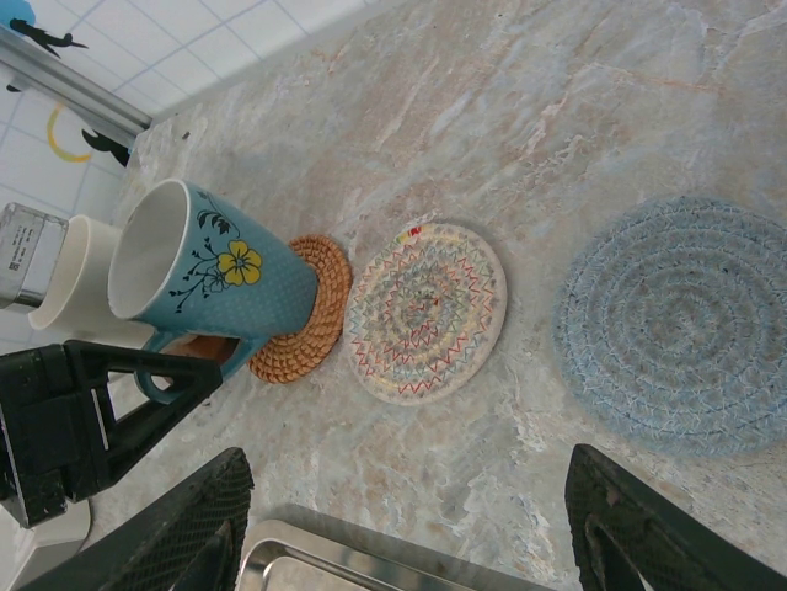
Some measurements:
[request] Fill the blank with right or left so the sentence is incorrect for the camera view: 'The gripper is not to the ___ of the teal cup.'
1) left
2) right
[reply] 2
[request] Sideways bump of the teal cup with the gripper: leading edge is right or left, camera view?
1) left
2) right
[reply] 1
